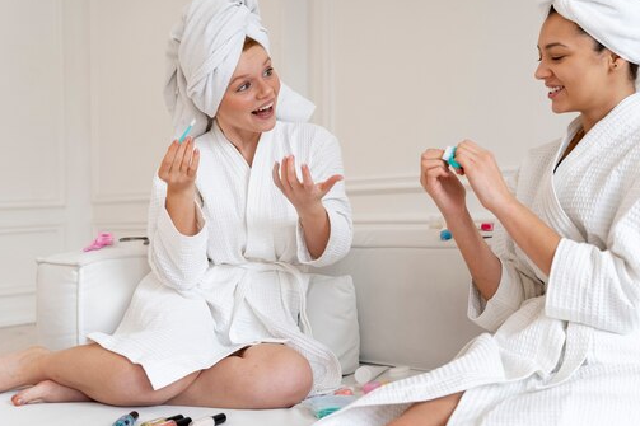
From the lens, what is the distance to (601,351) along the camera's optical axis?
1166mm

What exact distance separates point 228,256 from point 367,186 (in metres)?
1.49

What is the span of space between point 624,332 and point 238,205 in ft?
3.08

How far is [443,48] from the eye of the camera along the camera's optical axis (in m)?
2.99

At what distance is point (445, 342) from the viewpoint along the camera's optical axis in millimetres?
1765

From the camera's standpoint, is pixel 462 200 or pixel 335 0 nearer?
pixel 462 200

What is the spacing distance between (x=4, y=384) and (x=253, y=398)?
0.55m

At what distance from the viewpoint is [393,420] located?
3.84ft

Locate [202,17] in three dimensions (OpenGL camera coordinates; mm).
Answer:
(-259, 434, -1778)

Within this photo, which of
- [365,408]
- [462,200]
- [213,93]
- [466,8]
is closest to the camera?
[365,408]

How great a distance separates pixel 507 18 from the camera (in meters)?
2.80

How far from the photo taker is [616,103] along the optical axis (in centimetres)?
136

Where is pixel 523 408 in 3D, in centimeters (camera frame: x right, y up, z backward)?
(27, -26, -106)

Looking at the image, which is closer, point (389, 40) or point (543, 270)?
point (543, 270)

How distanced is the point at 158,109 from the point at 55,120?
0.60m

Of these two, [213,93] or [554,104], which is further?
[213,93]

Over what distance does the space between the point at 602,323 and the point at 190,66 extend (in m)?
1.07

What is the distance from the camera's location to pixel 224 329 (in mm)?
1732

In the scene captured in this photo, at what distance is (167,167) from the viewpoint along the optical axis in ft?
5.47

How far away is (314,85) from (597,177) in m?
2.24

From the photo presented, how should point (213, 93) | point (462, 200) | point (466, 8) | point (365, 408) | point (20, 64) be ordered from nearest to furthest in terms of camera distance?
1. point (365, 408)
2. point (462, 200)
3. point (213, 93)
4. point (466, 8)
5. point (20, 64)

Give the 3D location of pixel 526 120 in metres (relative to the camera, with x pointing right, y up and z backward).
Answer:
(0.72, 0.32, -2.76)

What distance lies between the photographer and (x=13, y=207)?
407cm
